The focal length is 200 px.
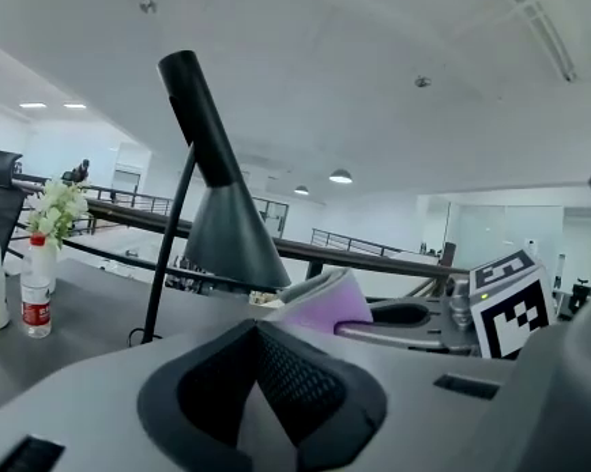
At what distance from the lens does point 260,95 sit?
3.25m

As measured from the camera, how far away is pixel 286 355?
84 mm

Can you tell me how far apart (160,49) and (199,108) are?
371.7 cm

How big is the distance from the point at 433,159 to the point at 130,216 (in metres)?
5.62

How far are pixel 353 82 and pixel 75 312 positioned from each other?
384.1cm

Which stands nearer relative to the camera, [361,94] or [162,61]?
[162,61]

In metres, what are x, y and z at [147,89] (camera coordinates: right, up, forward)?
(-2.327, 2.396, 2.283)

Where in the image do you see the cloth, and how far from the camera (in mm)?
[332,302], 206 mm

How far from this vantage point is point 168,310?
1.790 feet

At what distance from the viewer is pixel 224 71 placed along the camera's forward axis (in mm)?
2603

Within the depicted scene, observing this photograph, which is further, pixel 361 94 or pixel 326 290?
pixel 361 94

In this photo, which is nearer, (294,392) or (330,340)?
(294,392)

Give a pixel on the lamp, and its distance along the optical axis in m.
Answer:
[215, 210], 0.205 m

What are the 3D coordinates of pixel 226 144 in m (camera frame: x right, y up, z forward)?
(-0.072, 0.099, 0.198)

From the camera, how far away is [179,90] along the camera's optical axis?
0.15 metres

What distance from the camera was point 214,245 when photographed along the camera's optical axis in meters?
0.20

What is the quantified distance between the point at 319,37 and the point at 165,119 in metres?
3.29

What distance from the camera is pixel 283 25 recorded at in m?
1.83

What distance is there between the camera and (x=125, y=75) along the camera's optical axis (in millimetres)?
1745
